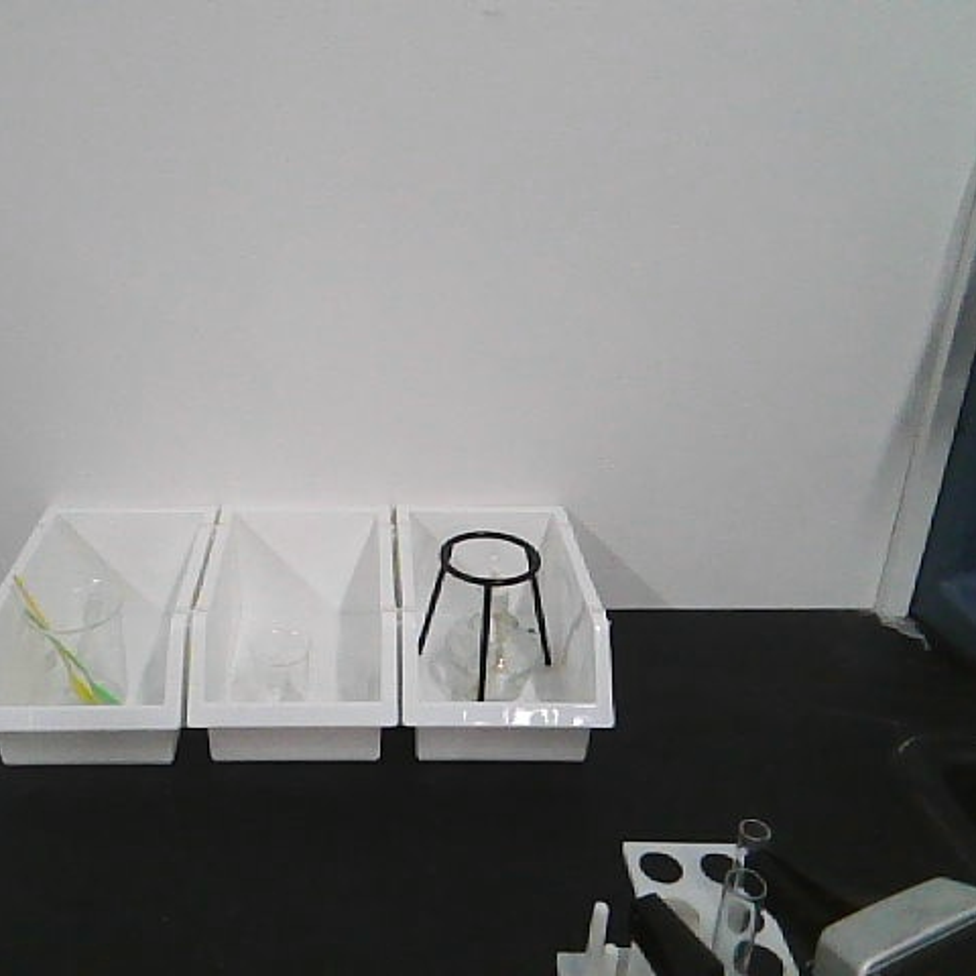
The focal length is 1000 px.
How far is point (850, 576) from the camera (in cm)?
95.3
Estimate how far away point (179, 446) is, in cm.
88.8
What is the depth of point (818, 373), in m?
0.87
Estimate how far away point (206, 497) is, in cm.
91.0
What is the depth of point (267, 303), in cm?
83.6
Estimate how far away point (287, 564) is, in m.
0.93
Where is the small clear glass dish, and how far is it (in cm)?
(287, 635), 92.2 cm
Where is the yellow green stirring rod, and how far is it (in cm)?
(88, 690), 83.2 cm
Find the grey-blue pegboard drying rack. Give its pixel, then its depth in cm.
(968, 592), 90.1 cm
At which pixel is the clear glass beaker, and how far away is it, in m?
(84, 611), 0.922 m
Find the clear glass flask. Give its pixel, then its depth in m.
(513, 633), 0.826 m
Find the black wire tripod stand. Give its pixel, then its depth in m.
(484, 582), 0.923 m
